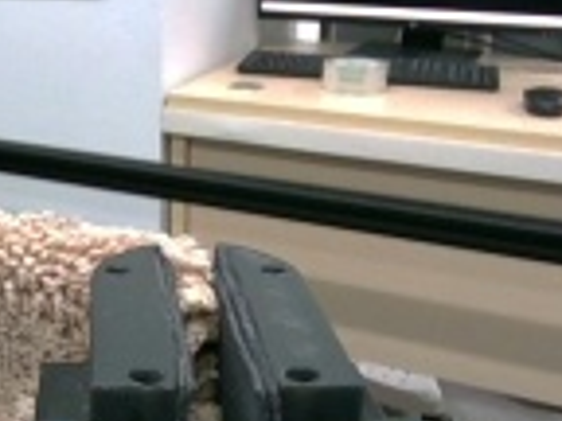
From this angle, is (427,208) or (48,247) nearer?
(48,247)

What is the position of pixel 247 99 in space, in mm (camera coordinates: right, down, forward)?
(-58, -176, 1374)

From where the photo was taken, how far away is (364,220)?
98.7 cm

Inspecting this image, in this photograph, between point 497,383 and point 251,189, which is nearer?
point 251,189

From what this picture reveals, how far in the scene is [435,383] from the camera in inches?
71.11

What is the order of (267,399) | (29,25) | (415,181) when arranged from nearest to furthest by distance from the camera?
(267,399) < (415,181) < (29,25)

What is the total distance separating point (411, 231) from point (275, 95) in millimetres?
495

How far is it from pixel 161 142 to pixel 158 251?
130.0cm

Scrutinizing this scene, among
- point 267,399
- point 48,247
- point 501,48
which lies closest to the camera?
point 267,399

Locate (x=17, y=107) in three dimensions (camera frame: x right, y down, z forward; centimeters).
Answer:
(-46.2, -18.4, 144.5)

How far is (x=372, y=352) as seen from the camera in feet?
4.689

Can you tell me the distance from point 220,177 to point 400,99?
462 mm

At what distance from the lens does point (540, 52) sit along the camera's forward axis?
1657 mm

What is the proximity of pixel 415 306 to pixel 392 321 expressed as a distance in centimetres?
4.7

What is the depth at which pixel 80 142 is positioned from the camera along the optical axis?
4.693 feet

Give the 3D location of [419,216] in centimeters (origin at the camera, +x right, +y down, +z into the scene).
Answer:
(14.5, 0.8, 96.8)

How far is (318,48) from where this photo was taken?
1.748 metres

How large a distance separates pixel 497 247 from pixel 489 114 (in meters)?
0.420

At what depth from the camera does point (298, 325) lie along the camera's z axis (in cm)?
9.2

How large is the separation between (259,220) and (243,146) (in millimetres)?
132

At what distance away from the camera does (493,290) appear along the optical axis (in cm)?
133.7

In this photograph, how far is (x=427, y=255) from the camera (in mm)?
1351

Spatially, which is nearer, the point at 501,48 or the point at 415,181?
the point at 415,181
